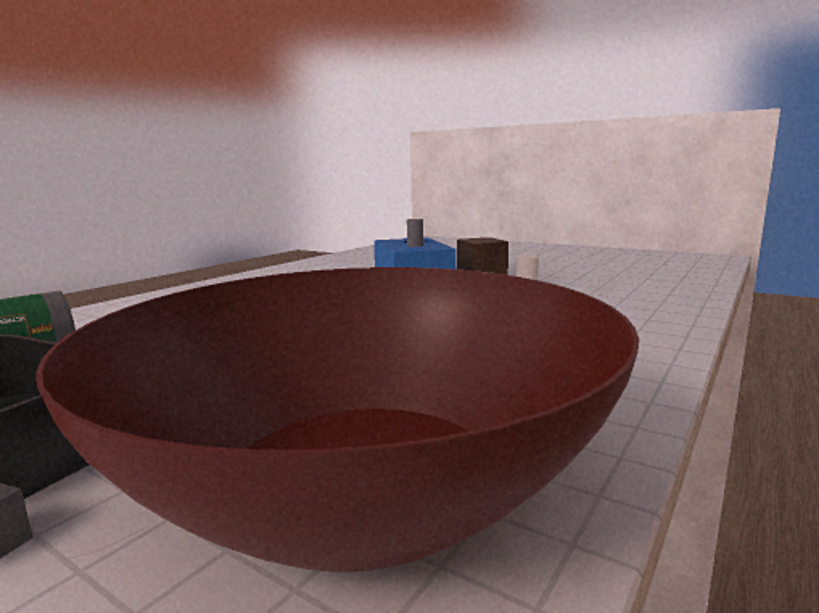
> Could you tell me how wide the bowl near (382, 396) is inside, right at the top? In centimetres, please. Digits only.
24.9
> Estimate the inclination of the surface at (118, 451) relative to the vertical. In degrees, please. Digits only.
11
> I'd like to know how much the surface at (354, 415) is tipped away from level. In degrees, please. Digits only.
2
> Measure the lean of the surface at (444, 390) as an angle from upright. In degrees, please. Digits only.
44
